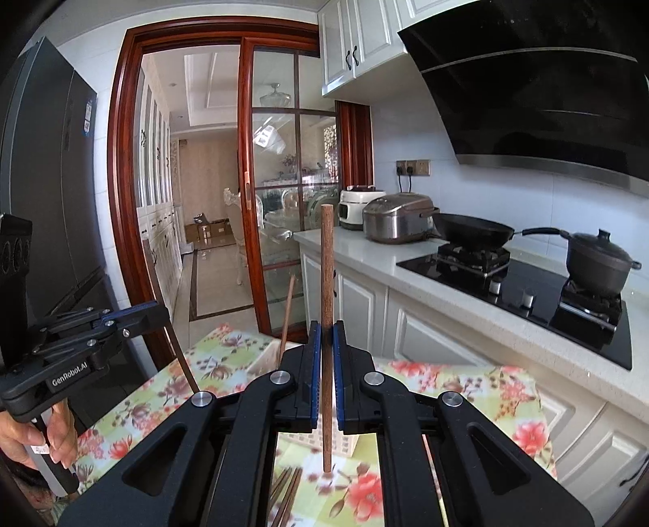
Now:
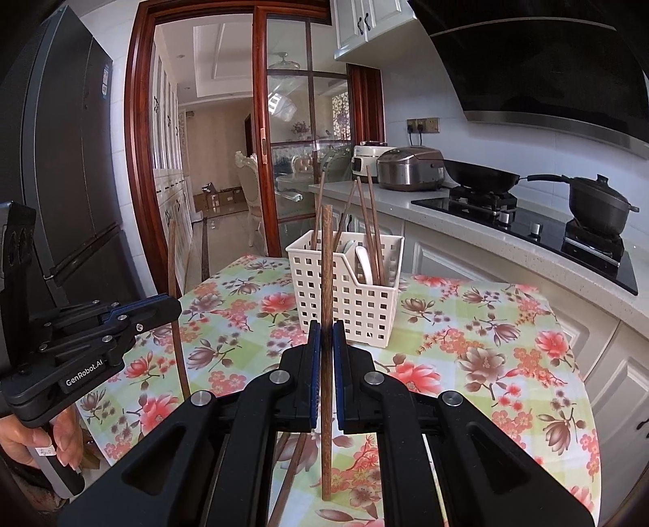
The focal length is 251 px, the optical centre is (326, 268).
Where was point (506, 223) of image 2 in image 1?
[496, 294]
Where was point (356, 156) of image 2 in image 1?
[342, 202]
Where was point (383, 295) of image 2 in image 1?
hidden
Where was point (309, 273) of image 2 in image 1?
hidden
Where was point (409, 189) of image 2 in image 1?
[397, 242]
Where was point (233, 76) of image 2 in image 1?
[226, 106]
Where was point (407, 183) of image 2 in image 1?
[393, 237]
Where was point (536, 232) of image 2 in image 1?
[528, 305]
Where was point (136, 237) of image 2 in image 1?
[120, 282]
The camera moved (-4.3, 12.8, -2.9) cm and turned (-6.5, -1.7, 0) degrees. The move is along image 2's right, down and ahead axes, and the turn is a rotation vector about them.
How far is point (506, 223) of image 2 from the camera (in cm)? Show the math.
Same point in image 1: (496, 294)
Lens distortion: too large to triangulate
Depth ≈ 55.6 cm
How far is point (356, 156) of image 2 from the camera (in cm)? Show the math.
Same point in image 1: (342, 202)
Lens distortion: too large to triangulate
Depth ≈ 138.9 cm
